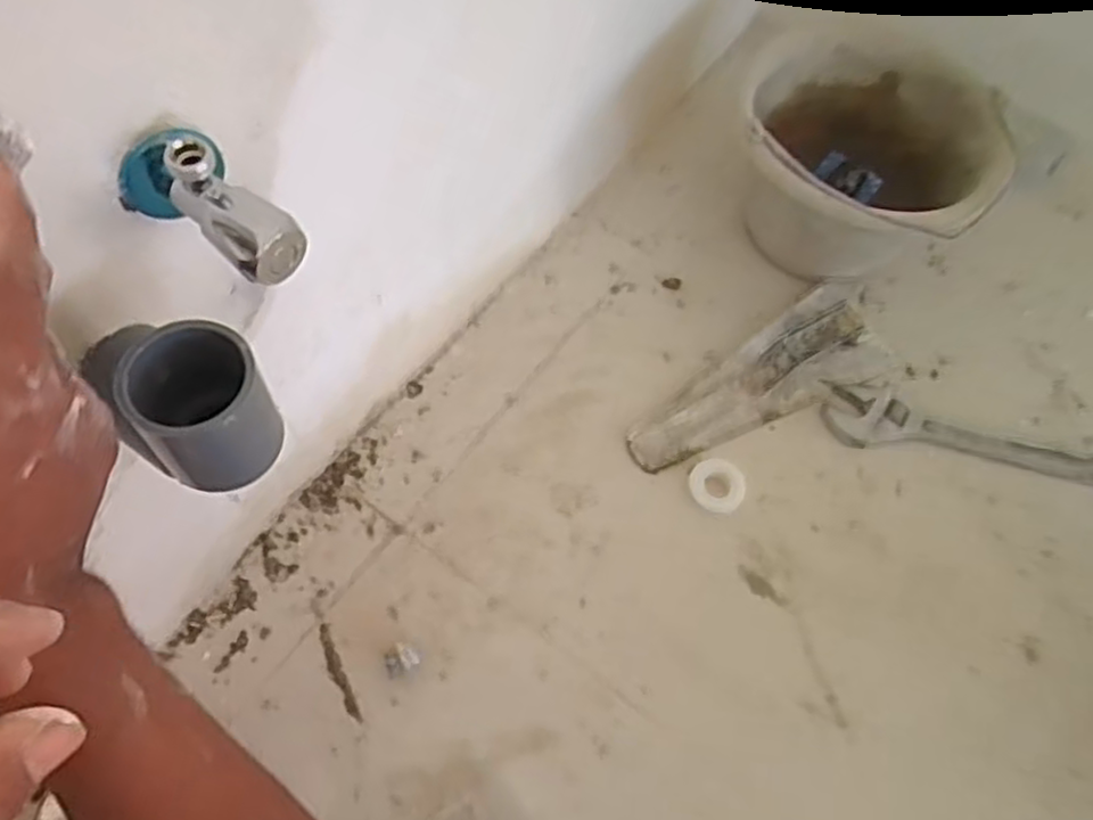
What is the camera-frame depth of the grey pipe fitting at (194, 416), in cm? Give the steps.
Edge pixels: (138, 323), (241, 488)
Actual size across the view ≈ 8.8 cm
Apparent size = √((241 − 138)² + (488 − 323)²) = 195 px
Focal length ≈ 810 px
Distance = focal length × actual size / apparent size = 810 × 8.8 / 195 = 36.6 cm
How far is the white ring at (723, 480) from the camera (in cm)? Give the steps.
Edge pixels: (688, 486), (746, 486)
Actual size across the view ≈ 5.3 cm
Apparent size = 746 − 688 = 58 px
Distance = focal length × actual size / apparent size = 810 × 5.3 / 58 = 74.0 cm
